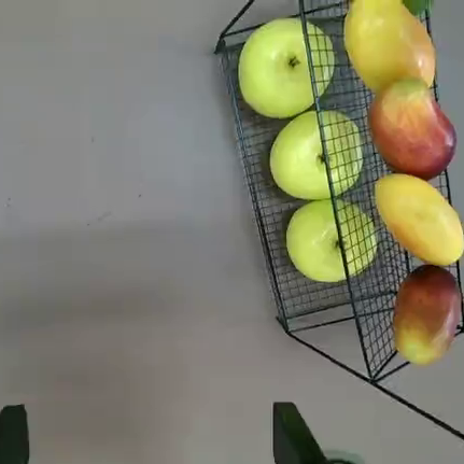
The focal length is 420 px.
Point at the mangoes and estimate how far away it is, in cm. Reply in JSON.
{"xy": [420, 219], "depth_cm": 38.6}
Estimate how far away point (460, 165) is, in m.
0.582
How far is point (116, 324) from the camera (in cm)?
63.2
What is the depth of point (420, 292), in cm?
41.3
